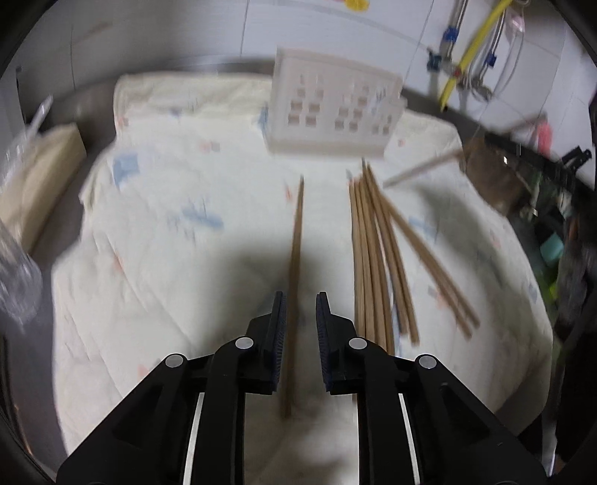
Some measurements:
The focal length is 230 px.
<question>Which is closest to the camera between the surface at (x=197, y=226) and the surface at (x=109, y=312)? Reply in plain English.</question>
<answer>Out of the surface at (x=197, y=226) and the surface at (x=109, y=312), closest to the camera is the surface at (x=109, y=312).</answer>
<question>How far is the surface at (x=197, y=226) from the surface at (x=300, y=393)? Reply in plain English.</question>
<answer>Straight-line distance, the surface at (x=197, y=226) to the surface at (x=300, y=393): 166 mm.</answer>
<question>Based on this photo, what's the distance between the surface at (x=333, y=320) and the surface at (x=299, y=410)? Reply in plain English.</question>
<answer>The real-world distance between the surface at (x=333, y=320) and the surface at (x=299, y=410) is approximately 85 mm.</answer>
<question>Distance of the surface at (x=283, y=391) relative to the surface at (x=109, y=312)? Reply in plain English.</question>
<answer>The real-world distance between the surface at (x=109, y=312) and the surface at (x=283, y=391) is approximately 148 mm.</answer>
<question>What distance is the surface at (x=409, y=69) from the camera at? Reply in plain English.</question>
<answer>Looking through the camera, the surface at (x=409, y=69) is about 338 mm away.</answer>
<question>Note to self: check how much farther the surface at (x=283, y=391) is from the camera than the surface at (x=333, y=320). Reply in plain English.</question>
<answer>The depth of the surface at (x=283, y=391) exceeds that of the surface at (x=333, y=320) by 34 mm.</answer>
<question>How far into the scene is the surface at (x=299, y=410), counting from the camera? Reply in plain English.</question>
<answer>The picture puts the surface at (x=299, y=410) at a depth of 124 mm.</answer>
